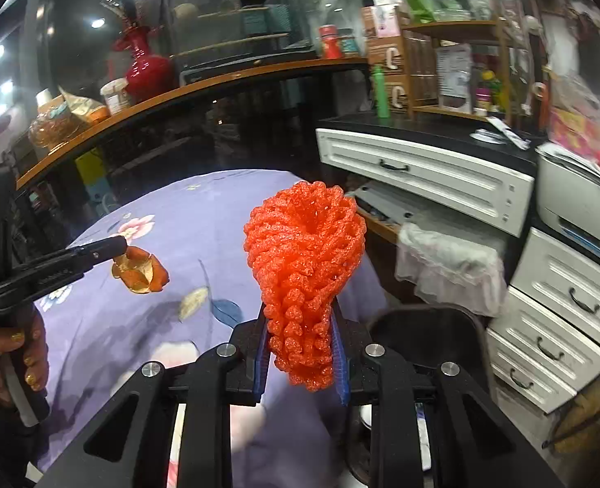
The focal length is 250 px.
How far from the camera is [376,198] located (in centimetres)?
93.6

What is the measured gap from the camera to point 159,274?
22.0 cm

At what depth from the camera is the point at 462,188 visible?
0.50m

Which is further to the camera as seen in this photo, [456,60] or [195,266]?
[456,60]

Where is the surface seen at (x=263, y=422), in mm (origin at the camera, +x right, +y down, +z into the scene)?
(-26, 128, 146)

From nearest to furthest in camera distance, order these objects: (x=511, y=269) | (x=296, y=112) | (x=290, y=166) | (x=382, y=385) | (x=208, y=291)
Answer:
1. (x=382, y=385)
2. (x=208, y=291)
3. (x=511, y=269)
4. (x=296, y=112)
5. (x=290, y=166)

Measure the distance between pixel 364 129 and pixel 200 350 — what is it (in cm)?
75.6

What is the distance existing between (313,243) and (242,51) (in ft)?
3.39

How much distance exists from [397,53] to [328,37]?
1.001 feet

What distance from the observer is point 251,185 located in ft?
1.67

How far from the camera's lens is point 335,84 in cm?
123.9

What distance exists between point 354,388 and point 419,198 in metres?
0.93

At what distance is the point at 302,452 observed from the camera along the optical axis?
0.584 ft

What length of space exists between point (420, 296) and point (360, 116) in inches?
27.25

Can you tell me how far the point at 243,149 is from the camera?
68.78 inches

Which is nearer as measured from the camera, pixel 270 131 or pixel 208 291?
pixel 208 291

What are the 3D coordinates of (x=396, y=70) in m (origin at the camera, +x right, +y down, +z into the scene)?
(0.361, -0.643, 0.724)

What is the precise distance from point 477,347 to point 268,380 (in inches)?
13.20

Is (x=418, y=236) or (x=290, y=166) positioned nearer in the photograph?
(x=418, y=236)

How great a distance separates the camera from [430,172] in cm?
57.2

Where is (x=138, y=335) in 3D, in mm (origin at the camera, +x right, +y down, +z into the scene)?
(-178, 103, 224)

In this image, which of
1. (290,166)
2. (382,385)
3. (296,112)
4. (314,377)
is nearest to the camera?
(382,385)

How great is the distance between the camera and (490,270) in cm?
49.0
